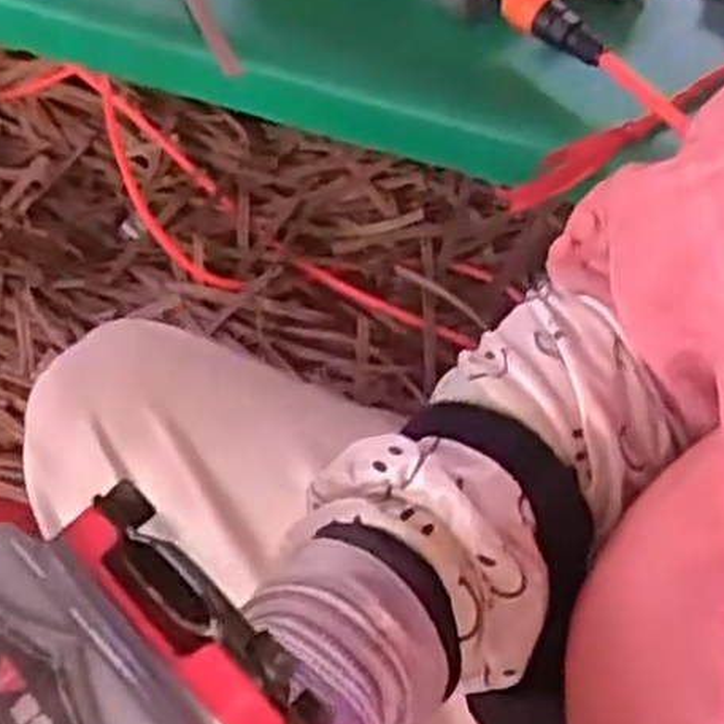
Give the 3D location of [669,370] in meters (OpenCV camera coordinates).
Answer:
(0.093, 0.003, 0.332)

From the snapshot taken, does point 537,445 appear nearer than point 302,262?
Yes

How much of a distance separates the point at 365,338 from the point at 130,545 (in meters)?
0.93

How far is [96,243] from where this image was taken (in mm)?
1165

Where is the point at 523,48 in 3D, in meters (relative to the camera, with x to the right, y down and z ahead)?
(0.093, -0.180, 0.619)

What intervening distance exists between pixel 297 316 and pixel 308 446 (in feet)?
1.97

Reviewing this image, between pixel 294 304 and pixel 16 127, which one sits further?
pixel 16 127

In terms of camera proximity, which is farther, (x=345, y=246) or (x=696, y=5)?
(x=345, y=246)

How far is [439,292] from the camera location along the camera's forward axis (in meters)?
1.13

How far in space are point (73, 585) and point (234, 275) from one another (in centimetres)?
97.5

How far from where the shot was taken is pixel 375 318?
1.12m

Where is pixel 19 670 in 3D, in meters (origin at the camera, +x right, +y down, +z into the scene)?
(-0.048, 0.043, 0.155)

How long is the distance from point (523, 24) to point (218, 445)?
0.937 ft

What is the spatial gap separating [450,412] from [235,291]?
78.4 cm

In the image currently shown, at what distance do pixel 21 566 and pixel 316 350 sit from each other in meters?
0.92

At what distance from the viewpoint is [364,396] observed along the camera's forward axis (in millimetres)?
1068

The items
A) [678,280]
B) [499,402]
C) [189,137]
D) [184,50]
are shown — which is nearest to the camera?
[678,280]

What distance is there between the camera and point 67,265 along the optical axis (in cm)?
114.0

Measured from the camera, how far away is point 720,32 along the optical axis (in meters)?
0.66

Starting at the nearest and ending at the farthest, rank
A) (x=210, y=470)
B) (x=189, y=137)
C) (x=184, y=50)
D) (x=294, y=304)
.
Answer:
(x=210, y=470)
(x=184, y=50)
(x=294, y=304)
(x=189, y=137)

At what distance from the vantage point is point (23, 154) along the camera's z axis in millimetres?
1244

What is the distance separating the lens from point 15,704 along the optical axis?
15.3cm

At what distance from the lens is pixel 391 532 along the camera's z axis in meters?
0.30
